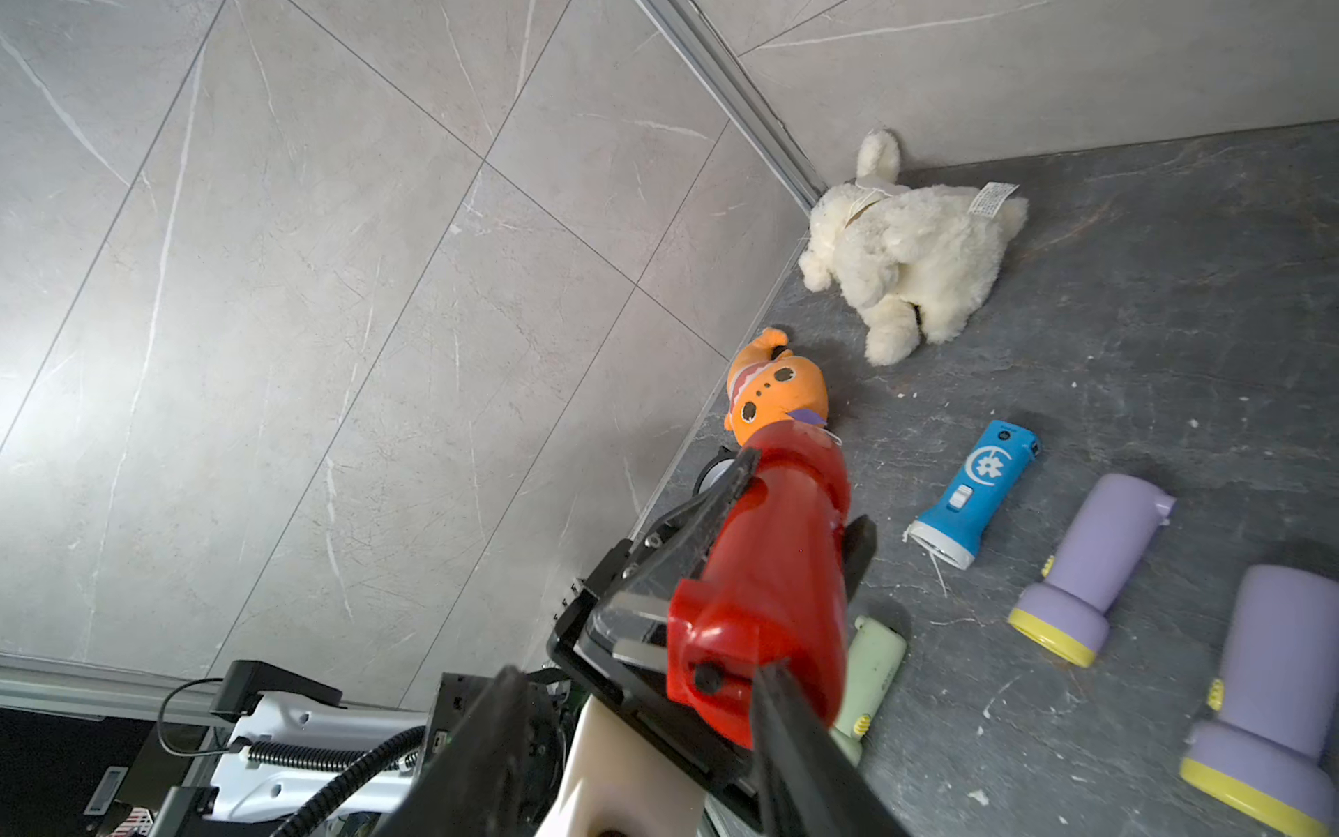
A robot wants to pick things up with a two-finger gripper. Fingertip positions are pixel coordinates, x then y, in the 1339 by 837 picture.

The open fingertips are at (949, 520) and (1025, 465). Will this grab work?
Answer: No

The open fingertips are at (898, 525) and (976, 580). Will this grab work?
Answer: No

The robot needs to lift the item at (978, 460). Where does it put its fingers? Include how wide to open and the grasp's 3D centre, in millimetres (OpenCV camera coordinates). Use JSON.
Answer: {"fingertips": [[946, 473], [1024, 530]], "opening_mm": 73, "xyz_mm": [282, 62, 391]}

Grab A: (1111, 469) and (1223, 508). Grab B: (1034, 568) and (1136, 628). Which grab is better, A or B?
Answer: B

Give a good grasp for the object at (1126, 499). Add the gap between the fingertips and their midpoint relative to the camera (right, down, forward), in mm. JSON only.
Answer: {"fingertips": [[1046, 546], [1151, 595]], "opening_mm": 57, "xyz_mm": [311, 97, 324]}

